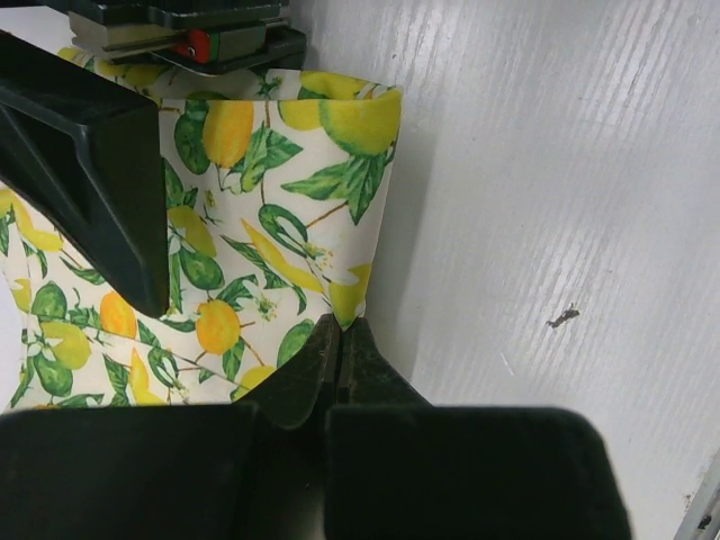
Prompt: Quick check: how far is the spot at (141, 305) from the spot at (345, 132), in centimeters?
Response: 9.1 centimeters

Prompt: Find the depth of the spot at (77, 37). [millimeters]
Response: 105 millimeters

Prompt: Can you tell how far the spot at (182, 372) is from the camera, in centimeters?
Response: 19.8 centimeters

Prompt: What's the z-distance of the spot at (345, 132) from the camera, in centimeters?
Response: 12.8 centimeters

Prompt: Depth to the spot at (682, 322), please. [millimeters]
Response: 158 millimeters

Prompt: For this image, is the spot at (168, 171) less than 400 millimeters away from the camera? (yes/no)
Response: yes

